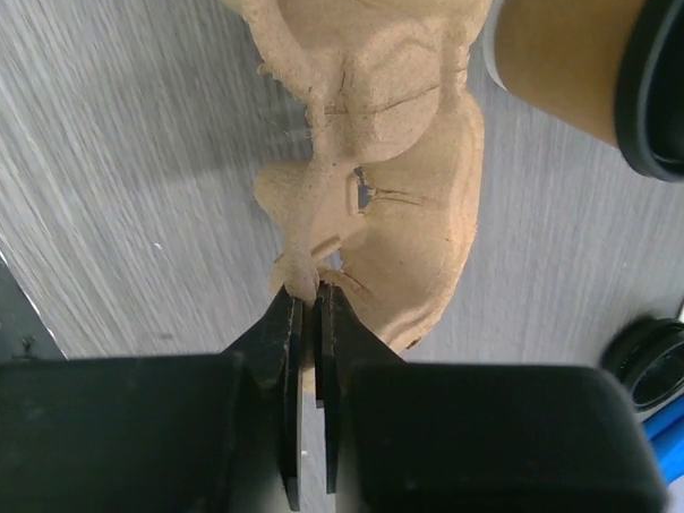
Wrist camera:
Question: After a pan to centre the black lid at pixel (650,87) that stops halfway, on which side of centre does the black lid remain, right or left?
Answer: right

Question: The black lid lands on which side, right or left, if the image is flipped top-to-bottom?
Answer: right

